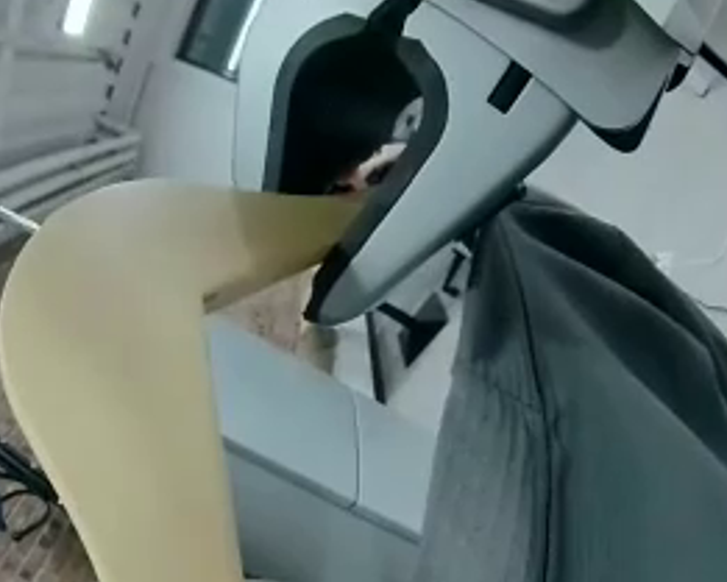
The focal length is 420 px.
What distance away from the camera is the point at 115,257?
8.8 cm

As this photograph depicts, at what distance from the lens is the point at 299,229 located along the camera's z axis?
0.122 metres

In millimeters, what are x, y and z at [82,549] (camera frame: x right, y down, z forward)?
(-787, 787, 904)

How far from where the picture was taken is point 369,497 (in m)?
1.075

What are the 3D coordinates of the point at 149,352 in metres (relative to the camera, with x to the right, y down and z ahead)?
(-0.045, 0.013, 0.082)

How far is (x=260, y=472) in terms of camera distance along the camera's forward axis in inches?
38.57

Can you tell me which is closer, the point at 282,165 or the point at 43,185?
the point at 282,165

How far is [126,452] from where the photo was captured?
0.069 metres

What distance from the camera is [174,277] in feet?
0.313

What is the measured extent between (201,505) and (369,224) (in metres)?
0.089

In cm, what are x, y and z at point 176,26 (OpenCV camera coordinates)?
(-134.3, -232.0, 315.1)

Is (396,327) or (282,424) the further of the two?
(396,327)

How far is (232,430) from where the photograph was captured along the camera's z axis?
950 mm

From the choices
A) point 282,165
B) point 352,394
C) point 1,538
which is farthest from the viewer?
point 352,394

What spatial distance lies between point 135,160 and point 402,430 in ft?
11.099

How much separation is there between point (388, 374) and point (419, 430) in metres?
1.256

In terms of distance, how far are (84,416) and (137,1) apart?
4139mm

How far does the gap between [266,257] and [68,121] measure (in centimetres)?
355.9

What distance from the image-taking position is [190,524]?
0.227ft

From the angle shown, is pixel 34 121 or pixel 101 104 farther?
pixel 101 104

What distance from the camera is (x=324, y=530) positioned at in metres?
1.083

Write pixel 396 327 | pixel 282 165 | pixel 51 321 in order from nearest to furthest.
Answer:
pixel 51 321, pixel 282 165, pixel 396 327

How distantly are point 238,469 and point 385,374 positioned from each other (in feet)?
6.268
